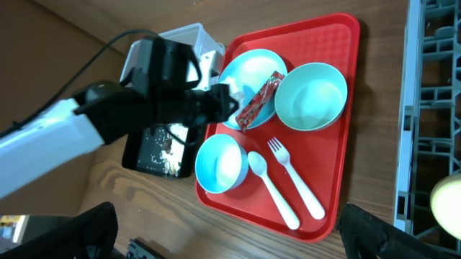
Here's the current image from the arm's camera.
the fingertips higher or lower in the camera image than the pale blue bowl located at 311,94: lower
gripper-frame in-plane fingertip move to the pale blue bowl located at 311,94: right 152 millimeters, down 50 millimeters
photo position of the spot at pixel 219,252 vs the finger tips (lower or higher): lower
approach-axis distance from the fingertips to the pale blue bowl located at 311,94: 347 millimeters
